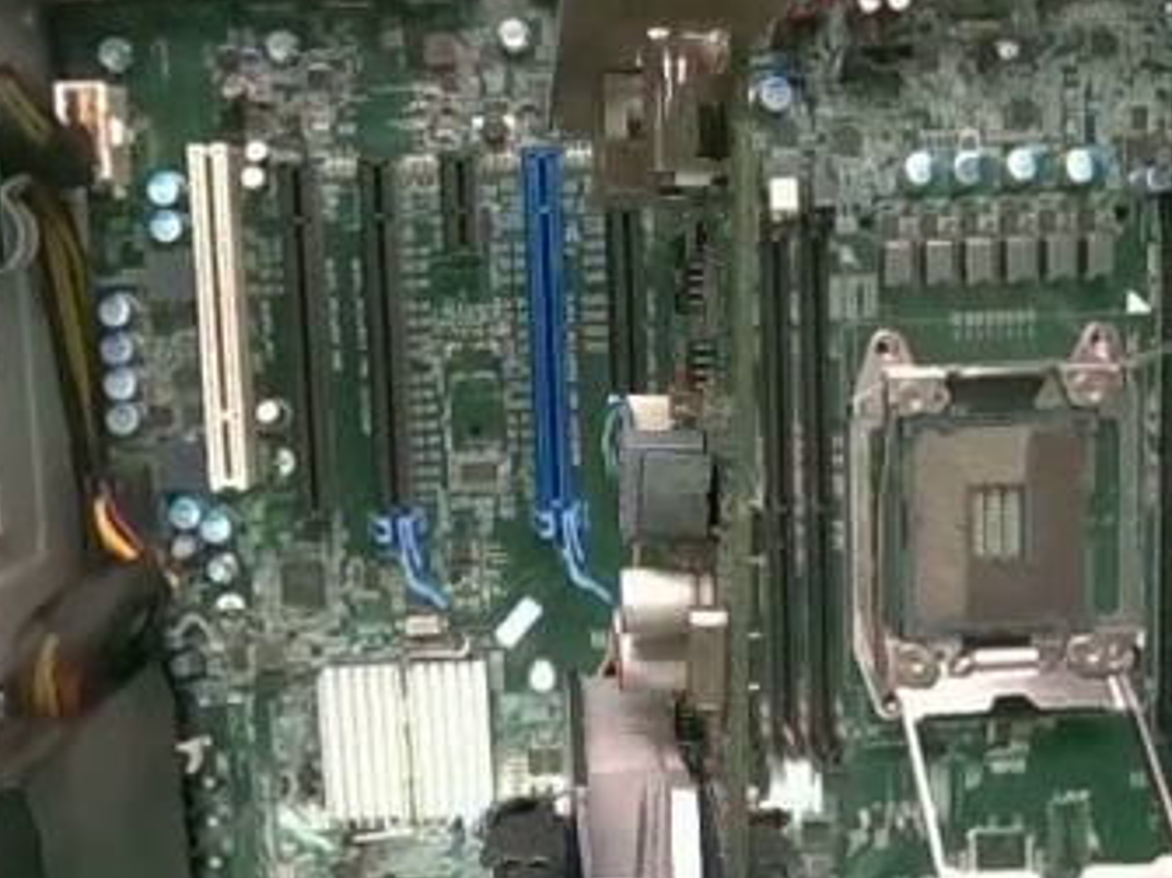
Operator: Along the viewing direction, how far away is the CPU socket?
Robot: about 36 centimetres
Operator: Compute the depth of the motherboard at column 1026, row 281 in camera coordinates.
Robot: about 35 centimetres
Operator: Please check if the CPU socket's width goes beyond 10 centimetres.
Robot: nope
